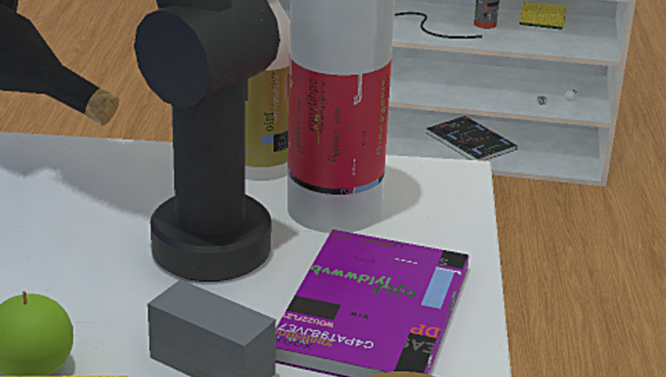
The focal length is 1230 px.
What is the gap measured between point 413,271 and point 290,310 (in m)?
0.12

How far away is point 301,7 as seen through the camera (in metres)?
1.00

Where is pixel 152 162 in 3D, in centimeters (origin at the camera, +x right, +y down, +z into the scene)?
(-17.7, -2.6, 119.8)

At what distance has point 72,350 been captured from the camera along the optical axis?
936mm

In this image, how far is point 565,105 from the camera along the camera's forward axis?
289.2cm

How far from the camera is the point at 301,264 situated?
1.05m

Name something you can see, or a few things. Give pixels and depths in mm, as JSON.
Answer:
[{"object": "book", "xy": [370, 307], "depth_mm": 974}]

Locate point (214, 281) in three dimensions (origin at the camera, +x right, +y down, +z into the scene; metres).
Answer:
(-0.098, 0.077, 1.020)

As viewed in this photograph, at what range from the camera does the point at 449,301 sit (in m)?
0.98

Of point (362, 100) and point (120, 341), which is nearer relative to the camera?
point (120, 341)

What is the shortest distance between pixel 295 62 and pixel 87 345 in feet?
0.96

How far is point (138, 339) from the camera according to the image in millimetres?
951

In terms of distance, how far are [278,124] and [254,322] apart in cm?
30.1

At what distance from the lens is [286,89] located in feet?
3.73

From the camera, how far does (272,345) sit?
2.965ft

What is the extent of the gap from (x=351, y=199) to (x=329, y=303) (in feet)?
0.44
